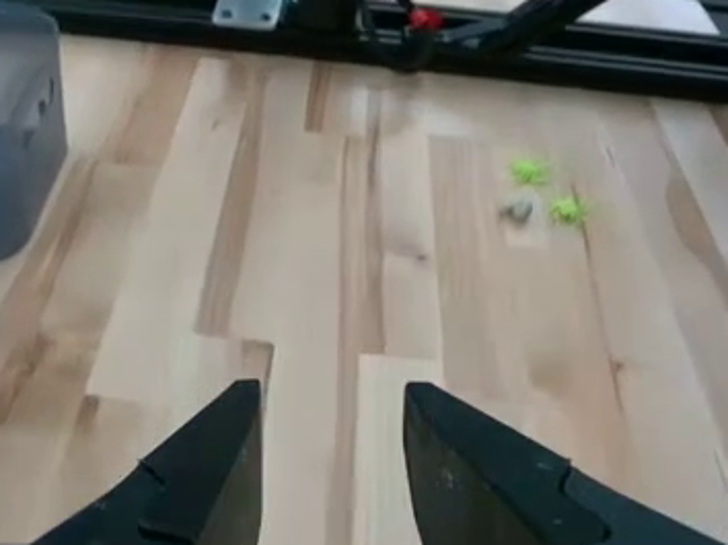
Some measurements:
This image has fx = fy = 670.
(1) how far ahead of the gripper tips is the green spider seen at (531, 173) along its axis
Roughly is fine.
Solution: around 35 cm
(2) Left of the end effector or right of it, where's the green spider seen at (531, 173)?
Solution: right
